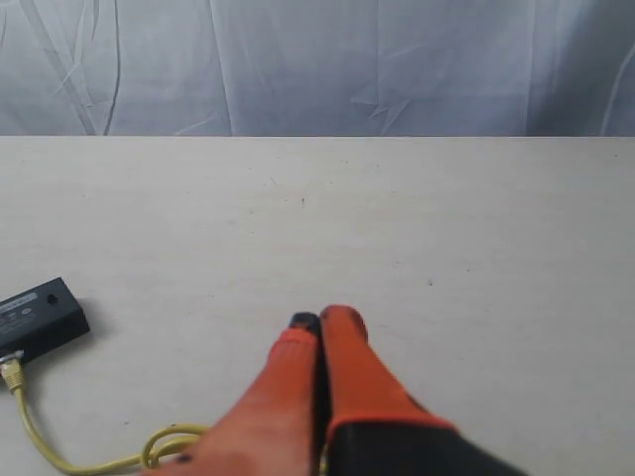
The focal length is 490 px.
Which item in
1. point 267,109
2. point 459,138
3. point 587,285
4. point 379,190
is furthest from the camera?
point 267,109

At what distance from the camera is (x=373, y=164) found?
23.98 inches

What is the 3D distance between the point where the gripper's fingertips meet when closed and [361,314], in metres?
0.27

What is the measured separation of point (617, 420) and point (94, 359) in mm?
350

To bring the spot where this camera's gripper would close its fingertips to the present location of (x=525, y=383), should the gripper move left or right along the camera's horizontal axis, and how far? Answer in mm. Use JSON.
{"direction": "right", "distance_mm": 137}

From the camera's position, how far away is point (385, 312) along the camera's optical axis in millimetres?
387

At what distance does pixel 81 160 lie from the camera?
0.65 meters

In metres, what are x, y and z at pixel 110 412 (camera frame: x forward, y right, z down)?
(0.319, -0.133, 0.126)

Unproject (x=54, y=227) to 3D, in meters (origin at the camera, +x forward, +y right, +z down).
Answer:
(0.514, -0.273, 0.010)

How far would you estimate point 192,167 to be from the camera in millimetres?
624

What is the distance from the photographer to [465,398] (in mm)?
319

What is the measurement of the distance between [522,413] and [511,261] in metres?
0.16

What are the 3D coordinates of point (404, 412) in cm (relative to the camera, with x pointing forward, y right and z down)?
(7.5, 1.3, 3.0)

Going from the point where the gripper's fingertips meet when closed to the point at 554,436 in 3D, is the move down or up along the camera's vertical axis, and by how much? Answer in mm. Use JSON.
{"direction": "down", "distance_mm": 97}

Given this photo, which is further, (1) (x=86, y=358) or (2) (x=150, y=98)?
(2) (x=150, y=98)

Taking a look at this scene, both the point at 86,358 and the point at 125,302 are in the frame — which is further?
the point at 125,302

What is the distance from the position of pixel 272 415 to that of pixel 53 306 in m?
0.36

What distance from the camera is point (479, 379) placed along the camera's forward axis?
1.086 ft

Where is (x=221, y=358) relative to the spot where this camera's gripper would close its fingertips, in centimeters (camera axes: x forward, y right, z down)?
(23.4, -7.0, 6.8)

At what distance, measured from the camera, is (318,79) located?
0.76m

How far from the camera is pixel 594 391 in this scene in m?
0.32

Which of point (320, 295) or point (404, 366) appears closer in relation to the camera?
point (404, 366)

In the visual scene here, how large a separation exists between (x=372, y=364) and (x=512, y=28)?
28.17 inches

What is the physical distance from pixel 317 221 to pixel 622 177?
351mm

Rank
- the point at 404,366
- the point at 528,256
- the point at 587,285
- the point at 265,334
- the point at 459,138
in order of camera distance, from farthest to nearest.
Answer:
the point at 459,138 → the point at 528,256 → the point at 587,285 → the point at 265,334 → the point at 404,366

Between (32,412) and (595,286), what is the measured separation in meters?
0.43

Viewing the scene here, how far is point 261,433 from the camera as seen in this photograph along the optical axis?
0.224 feet
